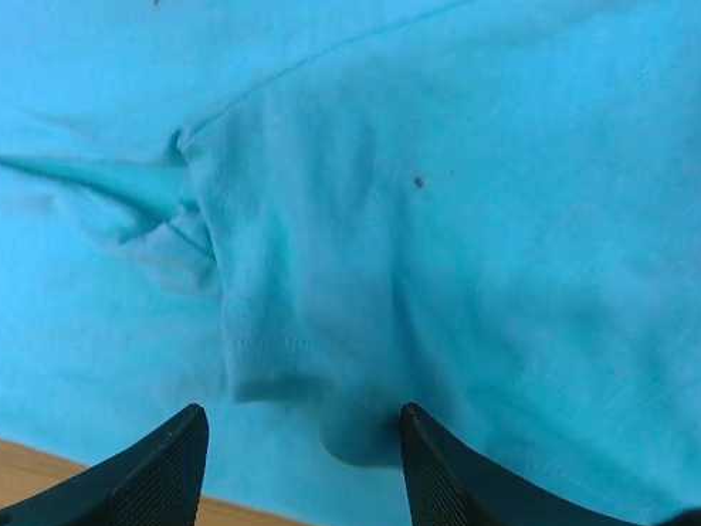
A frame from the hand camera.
range to the turquoise cloth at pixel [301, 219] from gripper tips (inches): 2
